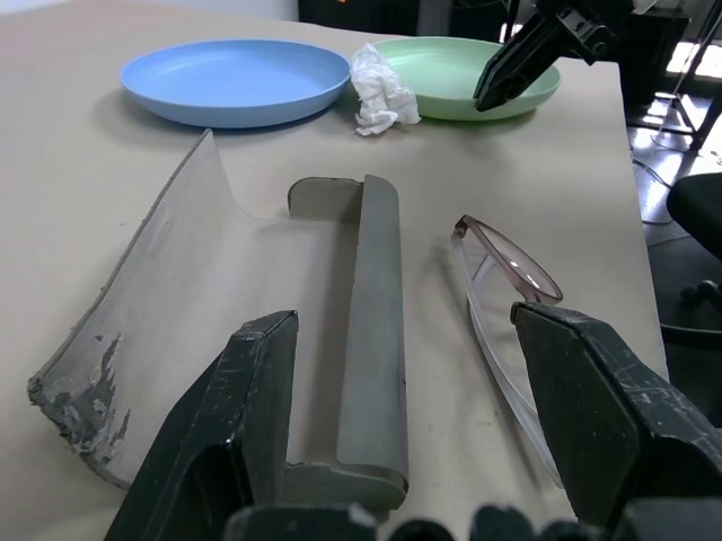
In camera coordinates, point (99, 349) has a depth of 105 millimetres.
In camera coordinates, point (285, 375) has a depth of 103 millimetres.
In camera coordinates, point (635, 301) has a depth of 192 millimetres.
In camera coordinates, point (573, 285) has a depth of 198 millimetres.
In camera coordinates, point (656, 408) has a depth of 62 millimetres.
